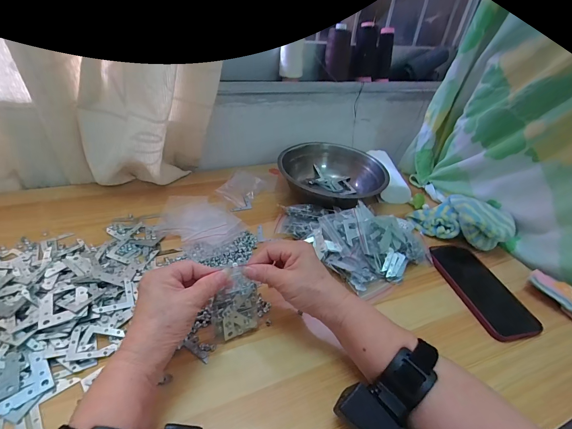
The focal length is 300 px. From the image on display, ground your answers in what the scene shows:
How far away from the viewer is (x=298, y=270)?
31.1 centimetres

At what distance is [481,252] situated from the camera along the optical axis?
509mm

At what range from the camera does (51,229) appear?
476 millimetres

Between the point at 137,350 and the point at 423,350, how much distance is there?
255 mm

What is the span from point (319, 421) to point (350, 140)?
627 millimetres

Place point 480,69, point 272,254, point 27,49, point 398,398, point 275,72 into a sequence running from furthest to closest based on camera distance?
point 275,72 > point 480,69 > point 27,49 > point 272,254 > point 398,398

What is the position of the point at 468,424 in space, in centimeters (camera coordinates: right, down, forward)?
(14.7, 17.0, 23.9)

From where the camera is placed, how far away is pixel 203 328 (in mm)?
356

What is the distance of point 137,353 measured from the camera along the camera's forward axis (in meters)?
0.239

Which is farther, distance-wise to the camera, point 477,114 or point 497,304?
point 477,114

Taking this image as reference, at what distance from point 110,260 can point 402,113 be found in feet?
2.456

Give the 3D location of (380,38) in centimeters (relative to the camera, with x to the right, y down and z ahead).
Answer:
(22.0, -41.0, 68.6)

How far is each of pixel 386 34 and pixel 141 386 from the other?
2.626 ft

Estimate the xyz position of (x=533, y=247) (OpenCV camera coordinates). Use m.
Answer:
(0.413, 0.055, 0.492)

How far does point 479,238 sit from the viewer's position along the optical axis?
498 millimetres

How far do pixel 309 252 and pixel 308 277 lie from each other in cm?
2.8

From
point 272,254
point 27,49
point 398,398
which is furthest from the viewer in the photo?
point 27,49

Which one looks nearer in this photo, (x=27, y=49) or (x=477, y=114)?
(x=27, y=49)

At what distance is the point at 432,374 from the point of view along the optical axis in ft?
0.862

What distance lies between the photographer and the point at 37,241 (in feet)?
1.459

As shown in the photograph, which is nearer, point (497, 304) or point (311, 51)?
point (497, 304)

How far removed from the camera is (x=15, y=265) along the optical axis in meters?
0.404

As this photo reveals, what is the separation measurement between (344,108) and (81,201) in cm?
59.4
